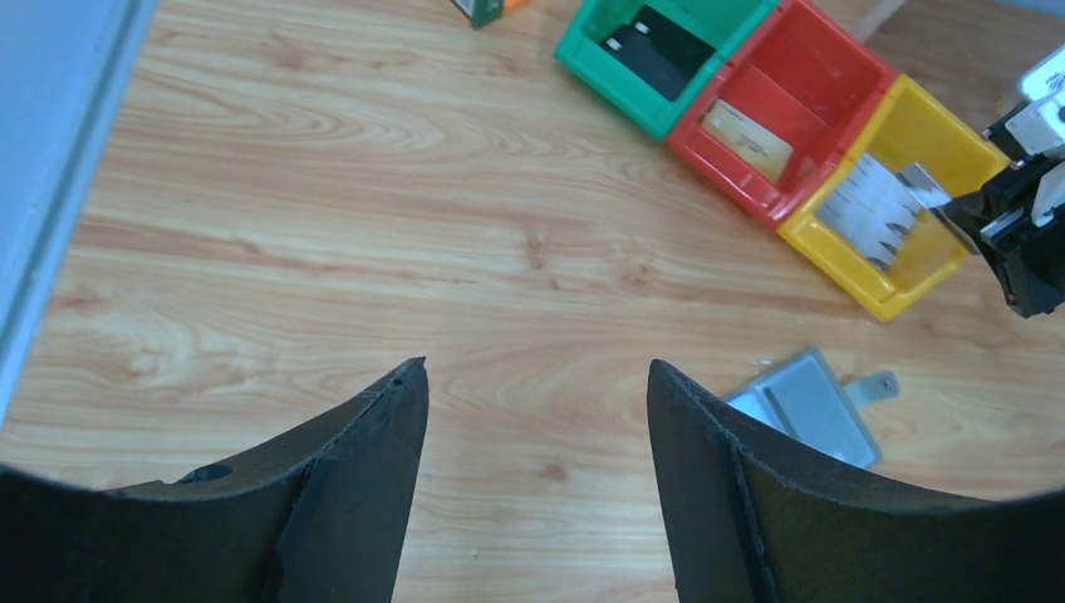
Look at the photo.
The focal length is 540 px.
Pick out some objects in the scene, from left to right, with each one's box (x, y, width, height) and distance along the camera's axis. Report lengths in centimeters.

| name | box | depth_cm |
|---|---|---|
| light blue plastic tray | [0, 0, 156, 425] | 41.5 |
| black rectangular object | [600, 6, 116, 94] | 52.1 |
| red plastic bin | [667, 0, 230, 230] | 52.4 |
| beige rectangular object | [701, 100, 93, 82] | 50.3 |
| light blue plastic tray | [725, 348, 174, 121] | 43.1 |
| yellow plastic bin | [779, 75, 228, 245] | 48.5 |

